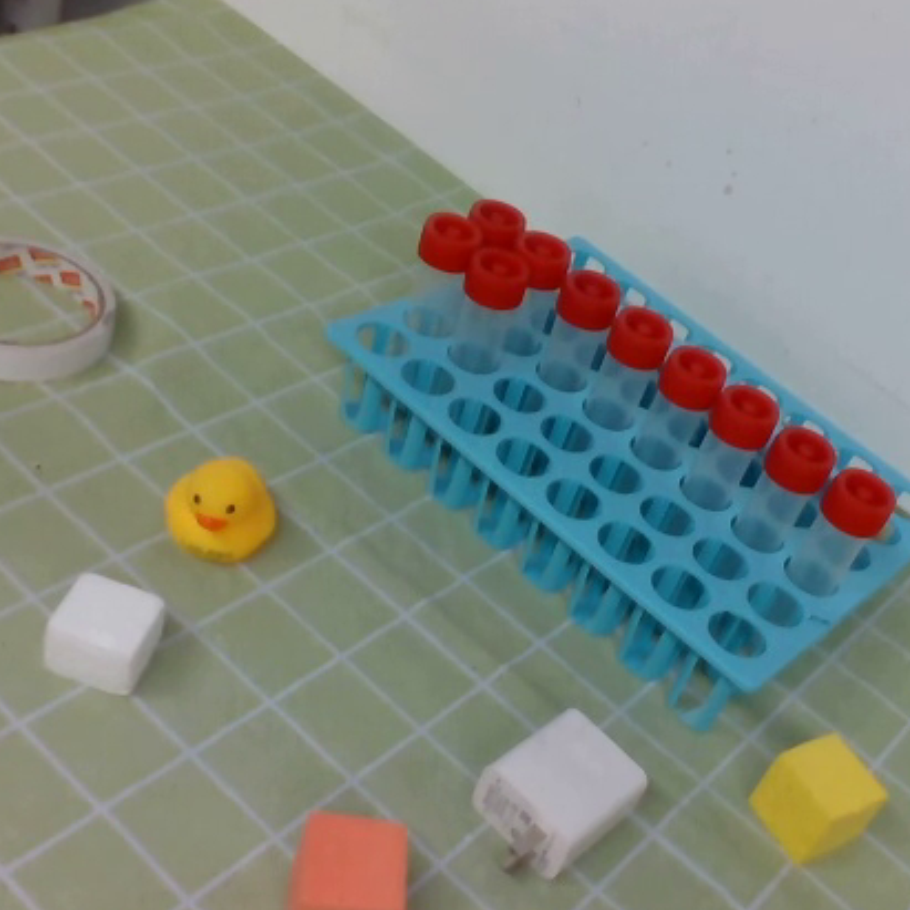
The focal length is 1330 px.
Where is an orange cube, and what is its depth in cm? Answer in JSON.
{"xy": [348, 888], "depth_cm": 45.2}
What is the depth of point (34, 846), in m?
0.471
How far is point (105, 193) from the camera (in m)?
0.782
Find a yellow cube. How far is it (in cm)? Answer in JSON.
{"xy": [818, 798], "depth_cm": 54.2}
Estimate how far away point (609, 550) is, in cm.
60.6
